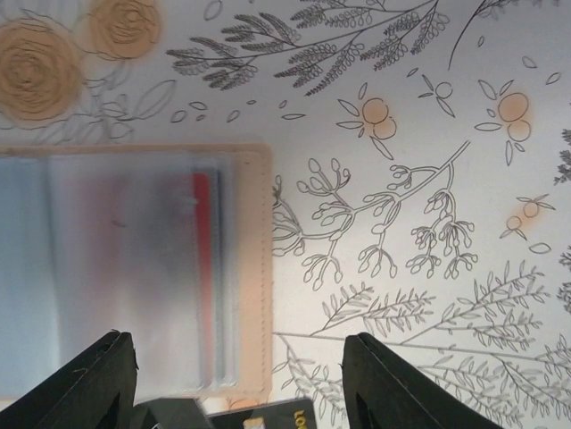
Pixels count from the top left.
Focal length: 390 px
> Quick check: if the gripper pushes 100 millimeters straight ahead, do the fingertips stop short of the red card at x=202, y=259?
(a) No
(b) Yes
a
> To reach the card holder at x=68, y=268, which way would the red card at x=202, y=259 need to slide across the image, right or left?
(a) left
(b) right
a
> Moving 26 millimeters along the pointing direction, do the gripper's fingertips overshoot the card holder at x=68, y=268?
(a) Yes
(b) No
b
